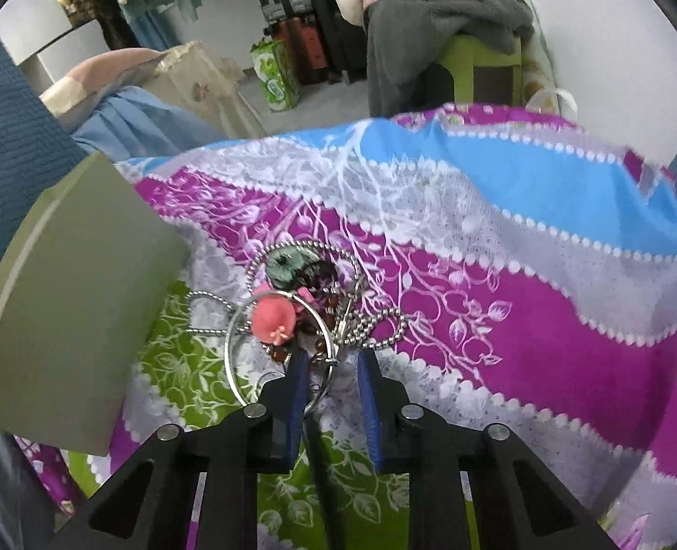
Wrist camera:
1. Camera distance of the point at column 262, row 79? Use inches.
41.2 inches.
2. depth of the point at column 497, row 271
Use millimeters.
132 millimeters.
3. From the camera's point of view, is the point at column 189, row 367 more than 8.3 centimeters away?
Yes.
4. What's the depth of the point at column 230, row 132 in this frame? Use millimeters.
670 millimeters.
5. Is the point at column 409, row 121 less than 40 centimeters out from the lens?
Yes.
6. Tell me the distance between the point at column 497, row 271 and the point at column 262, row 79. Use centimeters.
134.7 centimeters.
